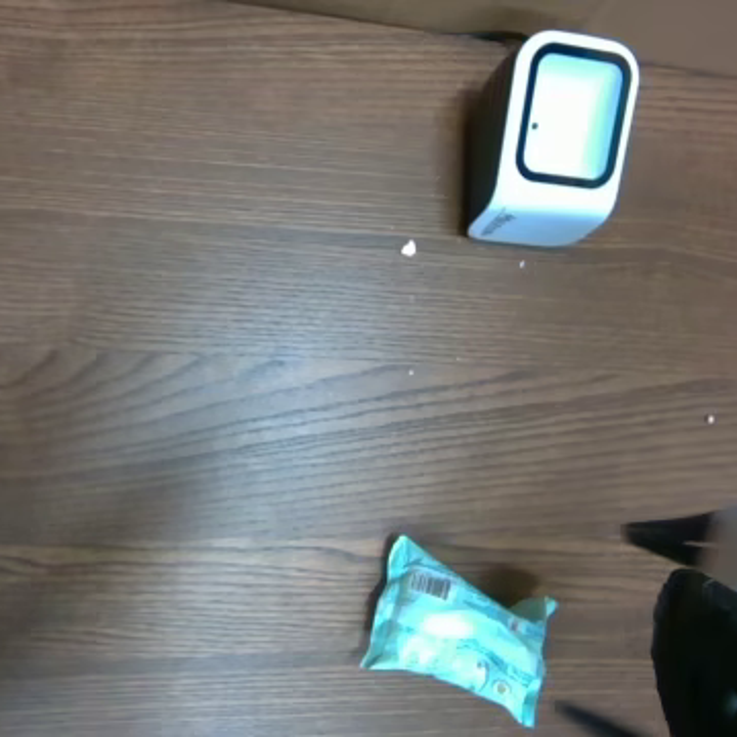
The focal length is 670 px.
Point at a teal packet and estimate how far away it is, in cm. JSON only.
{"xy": [445, 633], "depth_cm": 42.4}
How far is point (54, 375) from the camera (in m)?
0.424
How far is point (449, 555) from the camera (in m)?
0.465
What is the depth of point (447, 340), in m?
0.481
